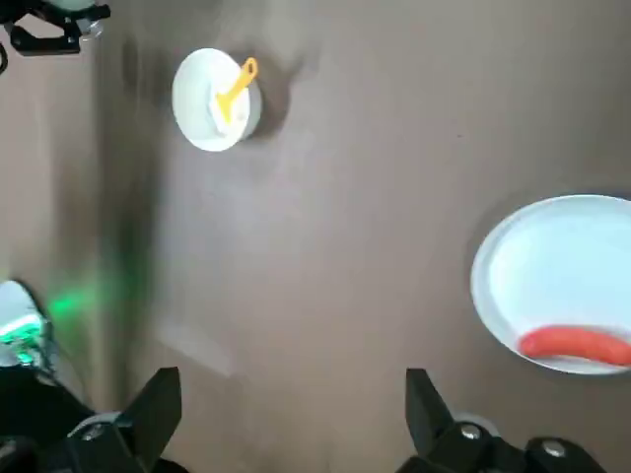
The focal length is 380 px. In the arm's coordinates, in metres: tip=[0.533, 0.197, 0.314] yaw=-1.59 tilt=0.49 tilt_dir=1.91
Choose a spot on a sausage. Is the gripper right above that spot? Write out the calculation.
Sausage: at (555, 340)
Spot straight below the gripper: (436, 215)
Offset right in the picture ≈ 0.129 m
Offset up in the picture ≈ -0.111 m
Picture right, in the arm's axes = (cos(yaw), sin(yaw)) = (cos(-1.59), sin(-1.59)) = (-0.019, -1.000)
Picture up, in the arm's axes = (-sin(yaw), cos(yaw)) = (1.000, -0.019)
Move = offset right × picture right + offset up × picture up = 0.129 × (-0.019, -1.000) + (-0.111) × (1.000, -0.019) = (-0.113, -0.127) m
New position = tip + move = (0.533, 0.197) + (-0.113, -0.127) = (0.420, 0.070) m
Distance to move = √((-0.113)² + (-0.127)²) = 0.170 m
Lined up (within 0.02 m)? 0.170 ≥ 0.02, so no
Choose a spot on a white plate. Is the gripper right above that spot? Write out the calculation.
White plate: at (553, 266)
Spot straight below the gripper: (436, 215)
Offset right in the picture ≈ 0.119 m
Offset up in the picture ≈ -0.041 m
Picture right, in the arm's axes = (cos(yaw), sin(yaw)) = (cos(-1.59), sin(-1.59)) = (-0.019, -1.000)
Picture up, in the arm's axes = (-sin(yaw), cos(yaw)) = (1.000, -0.019)
Move = offset right × picture right + offset up × picture up = 0.119 × (-0.019, -1.000) + (-0.041) × (1.000, -0.019) = (-0.043, -0.118) m
New position = tip + move = (0.533, 0.197) + (-0.043, -0.118) = (0.490, 0.079) m
Distance to move = √((-0.043)² + (-0.118)²) = 0.126 m
Lined up (within 0.02 m)? 0.126 ≥ 0.02, so no
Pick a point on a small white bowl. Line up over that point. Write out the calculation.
Small white bowl: at (209, 71)
Spot straight below the gripper: (436, 215)
Offset right in the picture ≈ -0.281 m
Offset up in the picture ≈ 0.165 m
Picture right, in the arm's axes = (cos(yaw), sin(yaw)) = (cos(-1.59), sin(-1.59)) = (-0.019, -1.000)
Picture up, in the arm's axes = (-sin(yaw), cos(yaw)) = (1.000, -0.019)
Move = offset right × picture right + offset up × picture up = -0.281 × (-0.019, -1.000) + 0.165 × (1.000, -0.019) = (0.170, 0.278) m
New position = tip + move = (0.533, 0.197) + (0.170, 0.278) = (0.703, 0.475) m
Distance to move = √(0.170² + 0.278²) = 0.326 m
Lined up before moving (within 0.02 m)? 0.326 ≥ 0.02, so no
